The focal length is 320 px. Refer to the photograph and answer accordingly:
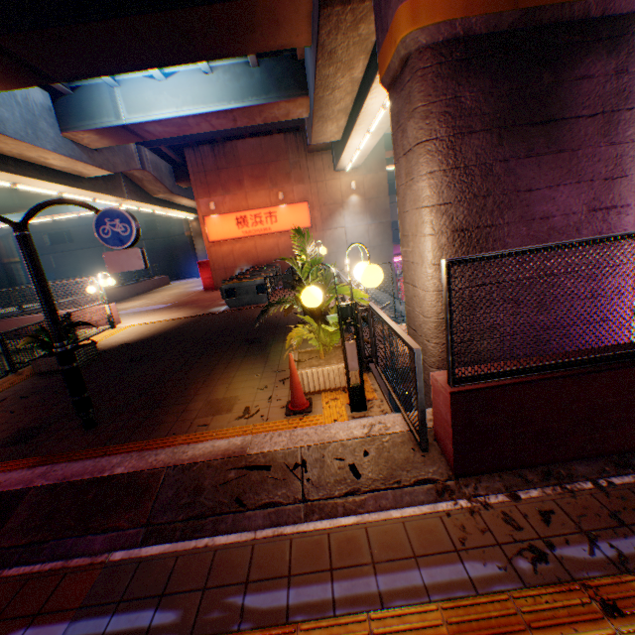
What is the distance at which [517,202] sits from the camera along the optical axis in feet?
13.8

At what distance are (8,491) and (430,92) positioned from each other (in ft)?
23.0

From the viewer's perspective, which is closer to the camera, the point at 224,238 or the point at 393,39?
the point at 393,39

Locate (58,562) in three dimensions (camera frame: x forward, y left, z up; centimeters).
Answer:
(301, 246, -232)

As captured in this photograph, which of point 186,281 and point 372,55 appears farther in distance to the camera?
point 186,281

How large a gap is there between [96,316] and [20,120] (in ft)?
23.5

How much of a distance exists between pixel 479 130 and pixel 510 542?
444 cm

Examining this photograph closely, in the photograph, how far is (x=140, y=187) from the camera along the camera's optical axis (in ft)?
67.7

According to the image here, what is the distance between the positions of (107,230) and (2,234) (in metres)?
41.5

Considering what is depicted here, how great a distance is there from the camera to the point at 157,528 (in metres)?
3.17

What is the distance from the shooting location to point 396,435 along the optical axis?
3766mm

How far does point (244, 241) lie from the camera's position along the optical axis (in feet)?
68.3

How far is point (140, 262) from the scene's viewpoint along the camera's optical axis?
4.50 m

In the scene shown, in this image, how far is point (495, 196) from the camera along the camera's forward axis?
4188 mm

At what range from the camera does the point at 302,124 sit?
19.4 m

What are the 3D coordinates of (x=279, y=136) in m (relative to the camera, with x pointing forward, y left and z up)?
(19.42, 2.34, 11.08)

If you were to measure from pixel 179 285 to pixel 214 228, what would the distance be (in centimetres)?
1170

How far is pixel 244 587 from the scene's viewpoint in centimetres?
254

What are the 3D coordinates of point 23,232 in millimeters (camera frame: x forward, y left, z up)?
(4363, 4043, 1166)

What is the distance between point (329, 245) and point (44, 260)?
45320 millimetres

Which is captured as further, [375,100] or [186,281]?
[186,281]

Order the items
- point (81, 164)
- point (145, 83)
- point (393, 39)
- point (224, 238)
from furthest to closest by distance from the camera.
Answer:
1. point (224, 238)
2. point (81, 164)
3. point (145, 83)
4. point (393, 39)

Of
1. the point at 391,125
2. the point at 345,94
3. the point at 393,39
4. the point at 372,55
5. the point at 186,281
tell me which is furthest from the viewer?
the point at 186,281
